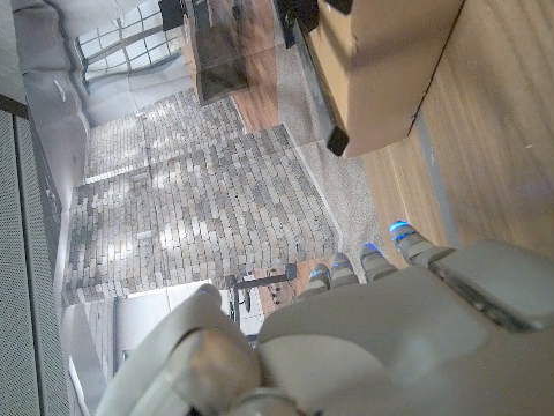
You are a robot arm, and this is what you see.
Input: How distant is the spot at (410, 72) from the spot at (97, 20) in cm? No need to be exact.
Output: 86 centimeters.
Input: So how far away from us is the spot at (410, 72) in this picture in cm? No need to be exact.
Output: 18 centimeters.
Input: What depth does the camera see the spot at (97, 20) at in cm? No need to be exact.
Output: 70 centimeters.
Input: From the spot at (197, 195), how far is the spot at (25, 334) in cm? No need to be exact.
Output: 131 centimeters.
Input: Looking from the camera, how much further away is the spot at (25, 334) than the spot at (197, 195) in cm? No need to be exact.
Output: 59 centimeters.
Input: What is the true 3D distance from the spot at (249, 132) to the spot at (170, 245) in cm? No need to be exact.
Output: 31 centimeters.
